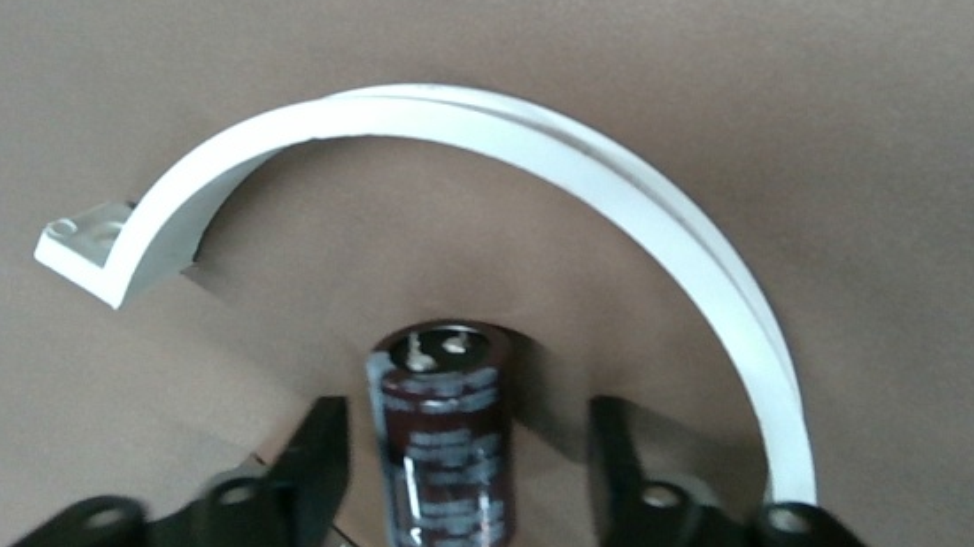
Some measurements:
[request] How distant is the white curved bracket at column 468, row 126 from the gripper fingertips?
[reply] 8.7cm.
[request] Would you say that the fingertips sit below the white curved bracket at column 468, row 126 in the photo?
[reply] Yes.
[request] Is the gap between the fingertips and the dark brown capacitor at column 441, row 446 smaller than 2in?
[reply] Yes.
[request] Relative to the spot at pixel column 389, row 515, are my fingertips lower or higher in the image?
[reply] Higher.
